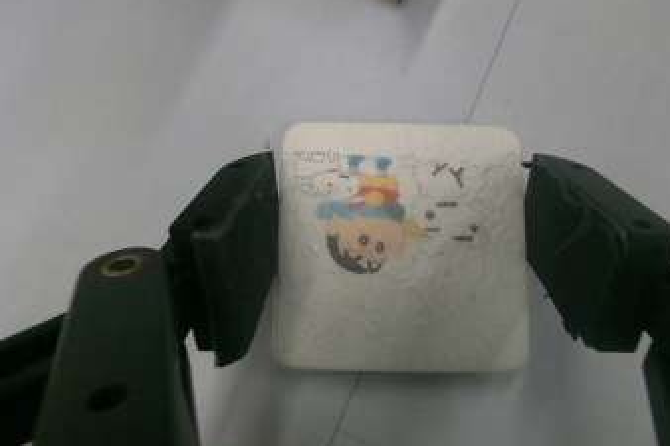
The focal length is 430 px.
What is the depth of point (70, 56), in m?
0.12
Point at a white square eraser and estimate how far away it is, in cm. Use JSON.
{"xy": [403, 278], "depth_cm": 8.8}
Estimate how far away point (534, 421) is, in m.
0.10
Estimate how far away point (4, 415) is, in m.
0.06
